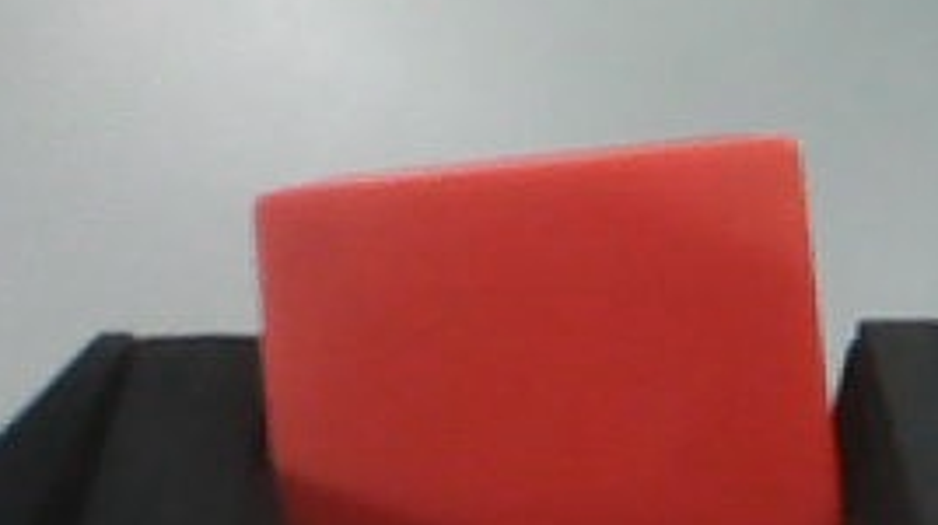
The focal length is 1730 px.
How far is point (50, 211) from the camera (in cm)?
118.9
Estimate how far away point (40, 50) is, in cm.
125.4
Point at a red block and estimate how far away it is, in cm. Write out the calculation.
Position in the image: (551, 432)
Endpoints: (276, 471), (826, 412)
Apparent size = sqrt((826 - 276)^2 + (471 - 412)^2) = 553 px
True size: about 3.7 cm
Depth = focal length * true size / apparent size = 1730 * 3.7 / 553 = 11.6 cm
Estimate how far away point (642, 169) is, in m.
0.12
